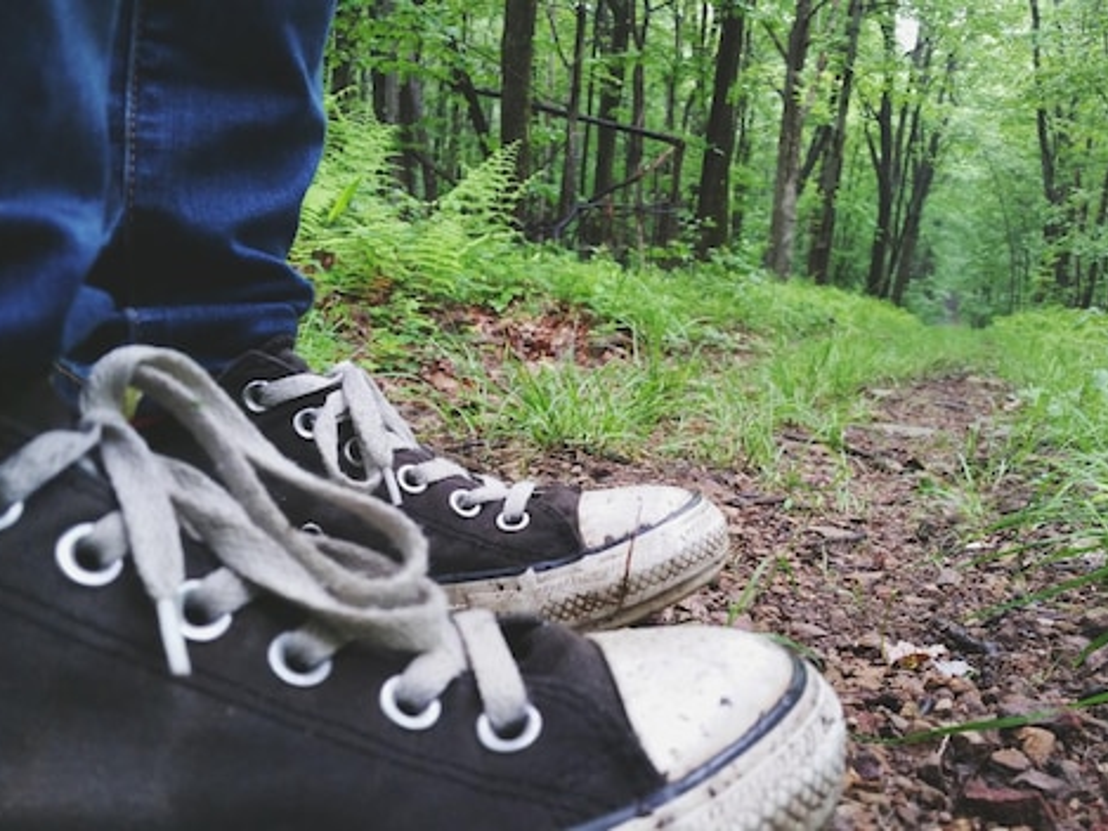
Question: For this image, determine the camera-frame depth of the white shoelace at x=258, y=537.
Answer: Approximately 28.0 cm

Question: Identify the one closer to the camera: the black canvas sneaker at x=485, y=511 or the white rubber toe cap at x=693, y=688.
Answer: The white rubber toe cap

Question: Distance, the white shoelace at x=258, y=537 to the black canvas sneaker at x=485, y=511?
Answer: Approximately 13.8 cm

